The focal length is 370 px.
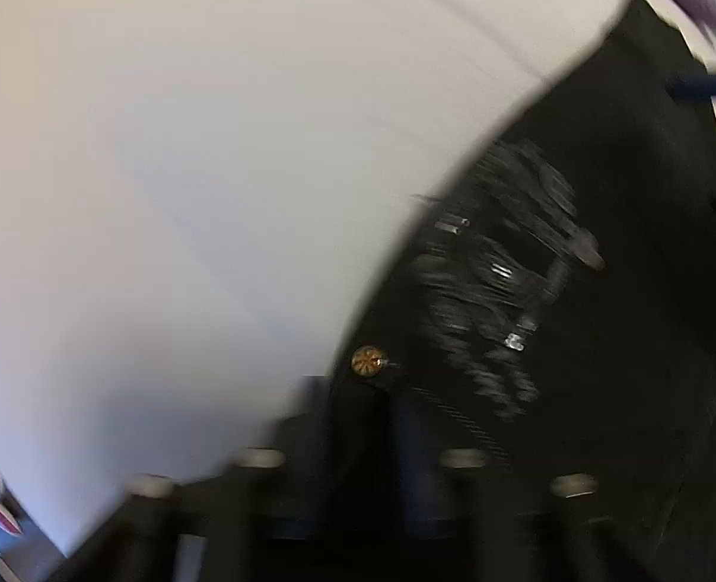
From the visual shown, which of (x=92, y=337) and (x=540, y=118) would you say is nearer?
(x=92, y=337)

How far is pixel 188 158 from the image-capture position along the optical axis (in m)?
0.174

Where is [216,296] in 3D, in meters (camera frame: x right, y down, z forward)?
(-0.065, 0.002, 0.160)

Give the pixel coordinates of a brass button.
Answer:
(366, 359)

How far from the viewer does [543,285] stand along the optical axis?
196 millimetres

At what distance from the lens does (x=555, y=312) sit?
0.627ft

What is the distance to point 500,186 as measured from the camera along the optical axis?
209 mm

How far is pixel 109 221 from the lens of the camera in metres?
0.157

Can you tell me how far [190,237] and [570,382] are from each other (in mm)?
213

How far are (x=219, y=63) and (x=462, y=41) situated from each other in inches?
7.43

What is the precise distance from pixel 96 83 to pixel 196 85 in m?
0.081

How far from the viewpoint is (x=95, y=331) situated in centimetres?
14.4

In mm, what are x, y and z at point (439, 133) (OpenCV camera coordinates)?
(50, -97, 209)

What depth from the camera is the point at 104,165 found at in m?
0.163

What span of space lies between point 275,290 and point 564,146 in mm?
232

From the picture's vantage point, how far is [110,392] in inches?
5.44

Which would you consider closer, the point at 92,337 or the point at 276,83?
the point at 92,337

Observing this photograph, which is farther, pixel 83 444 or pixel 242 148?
pixel 242 148
